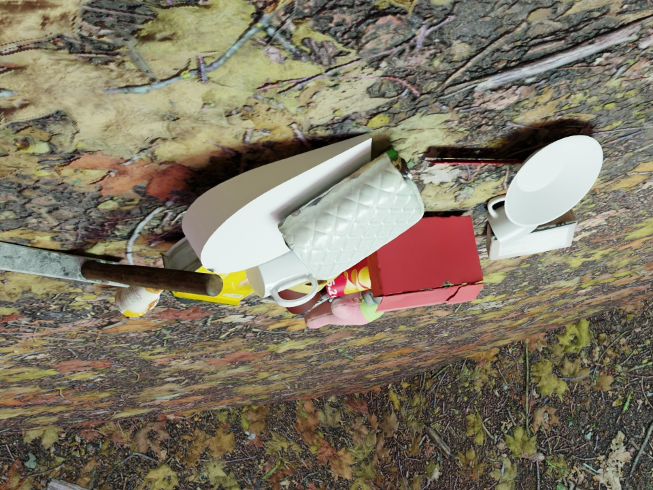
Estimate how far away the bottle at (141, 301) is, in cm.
109.7
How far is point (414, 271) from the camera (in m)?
1.126
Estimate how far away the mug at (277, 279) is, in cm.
96.0
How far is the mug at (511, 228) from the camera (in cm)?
115.8
